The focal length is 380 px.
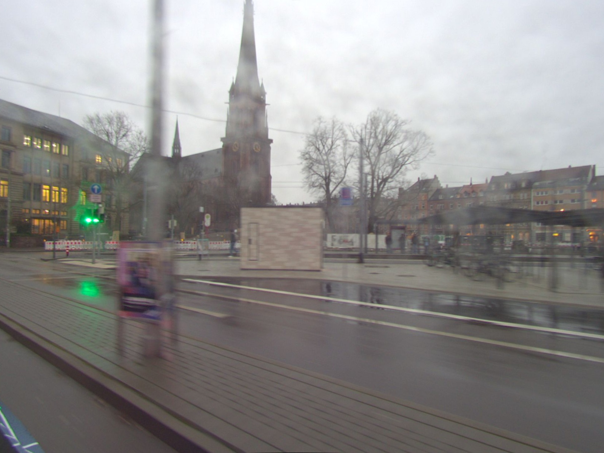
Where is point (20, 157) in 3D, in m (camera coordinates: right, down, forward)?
(-46.26, -10.93, 61.46)

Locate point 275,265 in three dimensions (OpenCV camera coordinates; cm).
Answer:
(-121, 171, 1691)

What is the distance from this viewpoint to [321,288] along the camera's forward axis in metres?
16.7

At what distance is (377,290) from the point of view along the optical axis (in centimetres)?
1119

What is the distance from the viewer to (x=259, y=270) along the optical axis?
16996mm

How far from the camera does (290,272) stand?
55.1ft

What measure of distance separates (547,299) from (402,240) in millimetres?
23061

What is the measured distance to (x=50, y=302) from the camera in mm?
7517

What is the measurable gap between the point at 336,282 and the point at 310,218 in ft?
15.3

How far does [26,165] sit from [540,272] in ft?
246

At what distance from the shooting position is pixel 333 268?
19.1 metres

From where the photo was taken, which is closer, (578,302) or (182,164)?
(578,302)

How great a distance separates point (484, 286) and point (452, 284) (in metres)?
1.04

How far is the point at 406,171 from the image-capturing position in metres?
53.9

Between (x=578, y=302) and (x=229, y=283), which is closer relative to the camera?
(x=578, y=302)

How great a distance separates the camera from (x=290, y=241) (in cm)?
1688

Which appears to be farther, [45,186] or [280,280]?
[45,186]

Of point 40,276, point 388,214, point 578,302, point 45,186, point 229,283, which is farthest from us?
point 45,186

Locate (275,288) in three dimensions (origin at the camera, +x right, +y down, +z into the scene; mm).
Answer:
(-1200, 2680, 16817)

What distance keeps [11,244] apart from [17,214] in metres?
14.3

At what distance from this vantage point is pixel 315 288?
16.6 meters

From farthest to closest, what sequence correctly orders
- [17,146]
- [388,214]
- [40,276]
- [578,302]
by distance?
[17,146], [388,214], [40,276], [578,302]

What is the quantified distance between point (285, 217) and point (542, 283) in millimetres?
10089
